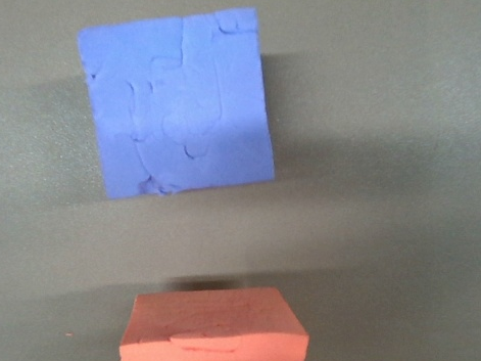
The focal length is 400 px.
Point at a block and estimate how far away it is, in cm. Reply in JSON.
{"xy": [177, 87], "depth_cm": 13.4}
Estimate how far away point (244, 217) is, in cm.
20.2
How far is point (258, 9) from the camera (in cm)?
18.4
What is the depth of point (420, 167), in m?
0.200
